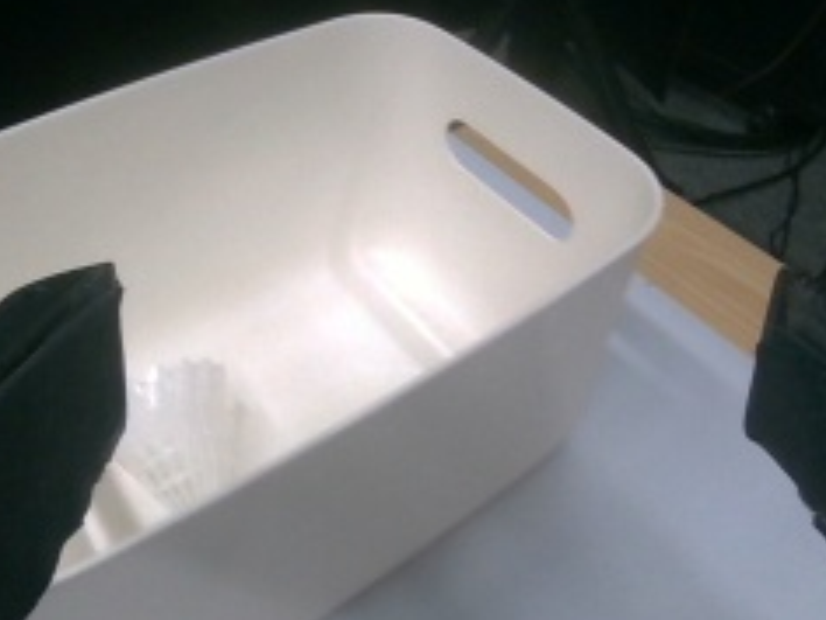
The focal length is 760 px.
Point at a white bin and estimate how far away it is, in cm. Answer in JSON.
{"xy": [400, 306], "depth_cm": 41.8}
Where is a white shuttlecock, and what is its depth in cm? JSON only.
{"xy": [183, 432], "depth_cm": 35.1}
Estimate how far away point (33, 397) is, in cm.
6.9
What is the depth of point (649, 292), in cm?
42.6
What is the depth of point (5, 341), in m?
0.071
